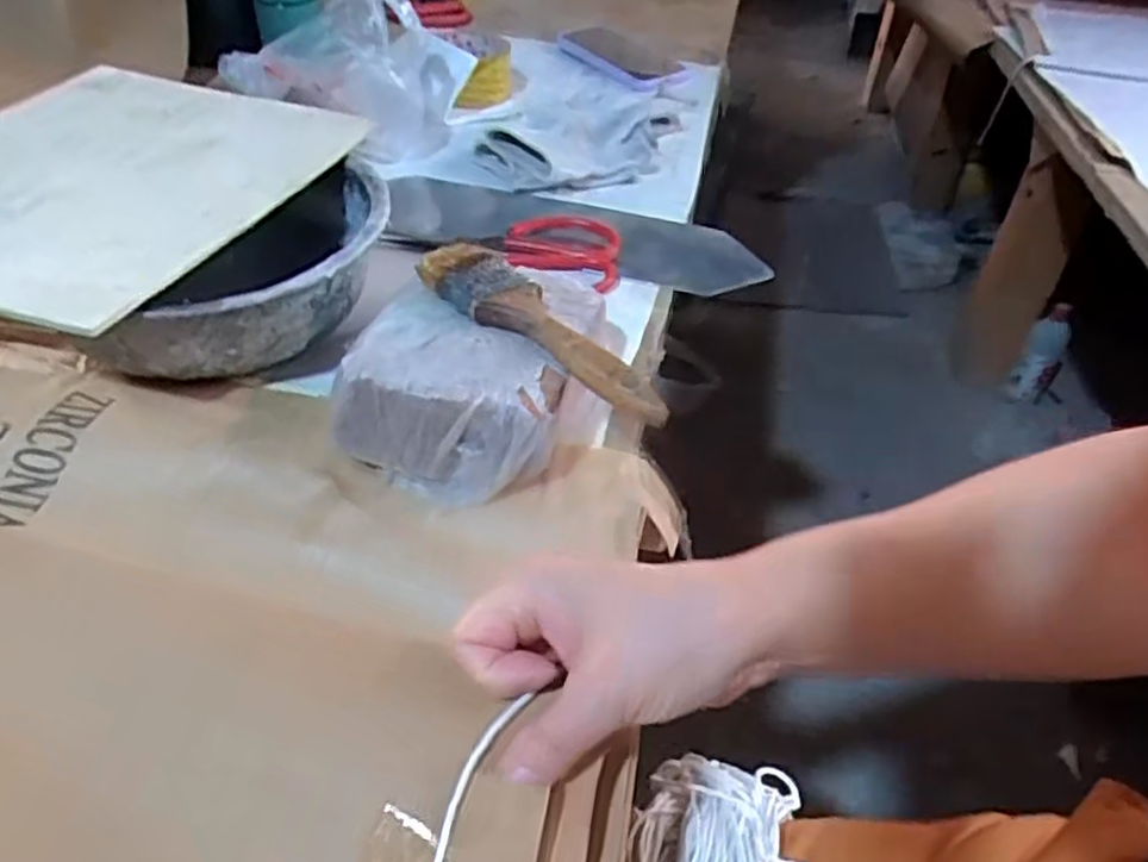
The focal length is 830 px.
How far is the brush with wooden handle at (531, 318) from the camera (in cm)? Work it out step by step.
Endpoints: (436, 249), (666, 421)
Physical size ≈ 15.3 cm
Apparent size = sqrt((666 - 436)^2 + (421 - 249)^2) = 287 px
Distance = focal length * physical size / apparent size = 830 * 15.3 / 287 = 44.2 cm
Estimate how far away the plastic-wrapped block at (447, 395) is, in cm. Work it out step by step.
Endpoints: (345, 353), (551, 457)
Physical size ≈ 12.3 cm
Apparent size = sqrt((551 - 345)^2 + (457 - 353)^2) = 231 px
Distance = focal length * physical size / apparent size = 830 * 12.3 / 231 = 44.2 cm
